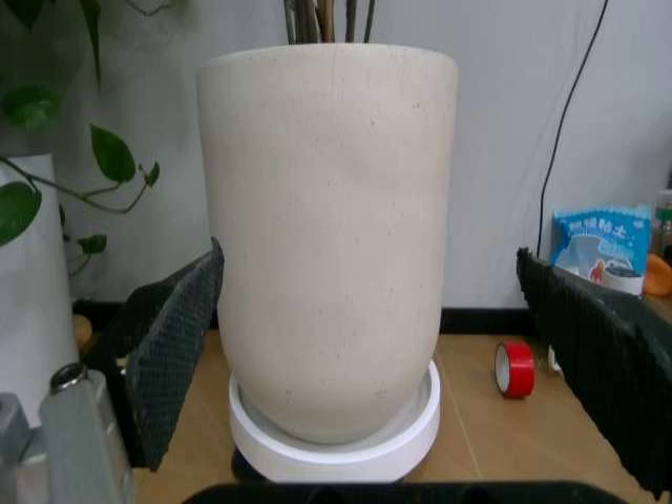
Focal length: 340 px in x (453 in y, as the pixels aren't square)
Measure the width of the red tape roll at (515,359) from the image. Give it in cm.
About 8cm.
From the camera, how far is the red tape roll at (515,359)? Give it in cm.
About 74cm.
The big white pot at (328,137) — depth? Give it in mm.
About 391mm.
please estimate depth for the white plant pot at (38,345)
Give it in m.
About 0.68m.
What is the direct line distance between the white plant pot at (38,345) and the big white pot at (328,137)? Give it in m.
About 0.71m.
